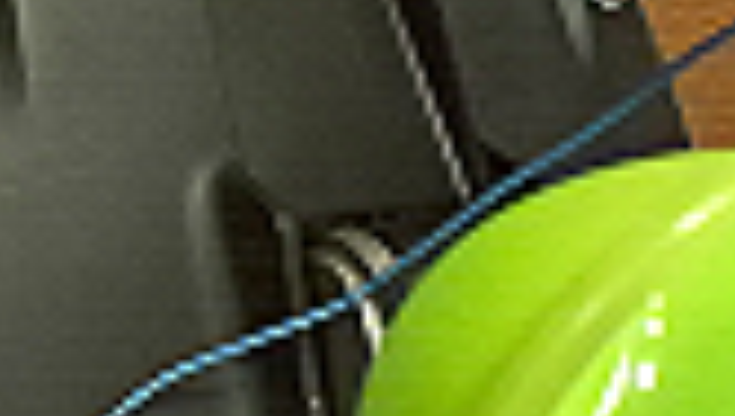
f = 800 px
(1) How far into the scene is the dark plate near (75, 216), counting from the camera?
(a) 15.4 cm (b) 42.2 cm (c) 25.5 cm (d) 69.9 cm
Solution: (b) 42.2 cm
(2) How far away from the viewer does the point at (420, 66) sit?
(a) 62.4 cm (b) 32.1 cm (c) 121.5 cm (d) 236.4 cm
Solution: (a) 62.4 cm
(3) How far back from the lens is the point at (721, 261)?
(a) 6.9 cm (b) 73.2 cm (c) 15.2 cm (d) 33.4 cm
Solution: (c) 15.2 cm
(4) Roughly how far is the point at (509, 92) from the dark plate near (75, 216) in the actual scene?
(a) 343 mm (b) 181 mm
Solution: (a) 343 mm
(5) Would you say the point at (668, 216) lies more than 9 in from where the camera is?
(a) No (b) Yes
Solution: (a) No
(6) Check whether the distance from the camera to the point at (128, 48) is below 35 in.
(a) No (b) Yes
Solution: (b) Yes
